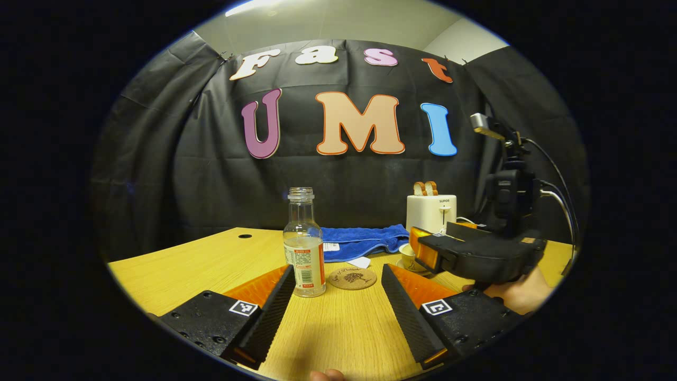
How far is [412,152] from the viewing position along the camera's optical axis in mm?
673

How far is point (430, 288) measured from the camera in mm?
92

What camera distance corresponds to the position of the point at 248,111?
0.641 metres

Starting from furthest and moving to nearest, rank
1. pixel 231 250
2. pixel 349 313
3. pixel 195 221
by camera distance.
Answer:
pixel 195 221 → pixel 231 250 → pixel 349 313

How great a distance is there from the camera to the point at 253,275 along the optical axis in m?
0.315

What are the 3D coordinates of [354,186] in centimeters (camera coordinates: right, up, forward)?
(7.1, 3.4, 69.6)

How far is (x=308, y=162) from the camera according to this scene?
690 millimetres

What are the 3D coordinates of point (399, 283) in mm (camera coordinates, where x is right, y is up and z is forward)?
(48, -78, 107)

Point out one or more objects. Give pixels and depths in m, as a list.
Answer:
- round cork coaster (352, 277): 0.323 m
- partly hidden cup (409, 255): 0.299 m
- wooden table (211, 264): 0.322 m

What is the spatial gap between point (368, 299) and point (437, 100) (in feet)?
3.345

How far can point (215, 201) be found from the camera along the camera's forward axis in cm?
68.3

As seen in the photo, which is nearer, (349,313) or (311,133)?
(349,313)

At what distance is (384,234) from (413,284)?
1.381ft

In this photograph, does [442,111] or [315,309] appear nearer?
[315,309]

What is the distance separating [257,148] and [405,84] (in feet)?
2.723

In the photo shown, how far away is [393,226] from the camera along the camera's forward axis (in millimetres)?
580

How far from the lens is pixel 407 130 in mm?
668

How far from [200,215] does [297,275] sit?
29.54 inches
